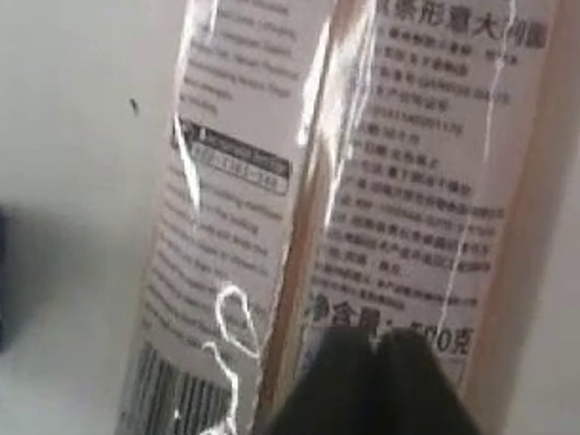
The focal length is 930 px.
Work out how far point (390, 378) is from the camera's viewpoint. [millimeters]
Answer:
102
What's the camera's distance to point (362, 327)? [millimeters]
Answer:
216
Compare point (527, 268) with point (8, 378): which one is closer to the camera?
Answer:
point (527, 268)
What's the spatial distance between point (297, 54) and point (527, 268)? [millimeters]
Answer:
75
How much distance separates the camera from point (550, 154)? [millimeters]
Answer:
215
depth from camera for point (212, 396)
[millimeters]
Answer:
236
